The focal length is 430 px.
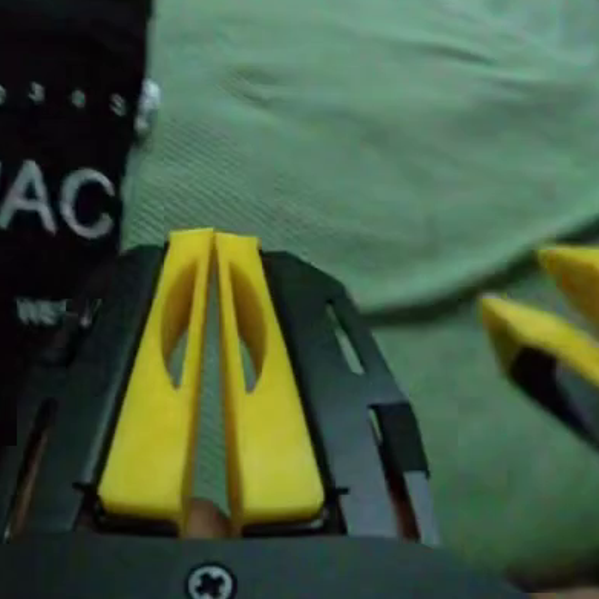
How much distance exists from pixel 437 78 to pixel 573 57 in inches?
16.12

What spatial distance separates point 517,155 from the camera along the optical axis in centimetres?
45.4

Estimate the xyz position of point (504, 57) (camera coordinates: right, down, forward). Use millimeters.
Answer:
(312, -337, 532)

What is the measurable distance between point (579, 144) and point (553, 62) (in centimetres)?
18.7

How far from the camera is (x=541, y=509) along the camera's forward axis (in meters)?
0.329

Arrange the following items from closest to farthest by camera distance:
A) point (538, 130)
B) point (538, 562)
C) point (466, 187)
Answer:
1. point (538, 562)
2. point (466, 187)
3. point (538, 130)

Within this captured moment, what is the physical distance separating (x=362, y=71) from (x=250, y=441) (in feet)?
1.479

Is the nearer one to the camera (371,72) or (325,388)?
(325,388)

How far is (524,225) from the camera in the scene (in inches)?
16.35

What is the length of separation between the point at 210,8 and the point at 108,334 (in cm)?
46.5

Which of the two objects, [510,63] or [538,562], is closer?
[538,562]

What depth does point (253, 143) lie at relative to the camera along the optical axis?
1.150ft

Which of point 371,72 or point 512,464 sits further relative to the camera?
point 371,72

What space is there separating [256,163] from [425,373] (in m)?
0.218

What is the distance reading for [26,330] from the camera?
0.223 metres

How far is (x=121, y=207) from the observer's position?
0.270 metres

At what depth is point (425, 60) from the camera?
467 millimetres

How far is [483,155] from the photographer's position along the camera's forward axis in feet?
1.429

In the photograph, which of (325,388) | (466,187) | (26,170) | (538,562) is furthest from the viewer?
(466,187)

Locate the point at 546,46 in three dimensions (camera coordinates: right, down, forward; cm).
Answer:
(44.3, -41.2, 60.2)

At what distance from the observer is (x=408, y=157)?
401 millimetres

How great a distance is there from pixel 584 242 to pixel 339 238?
0.304 meters

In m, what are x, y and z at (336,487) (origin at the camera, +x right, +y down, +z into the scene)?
(0.007, 0.032, 0.070)
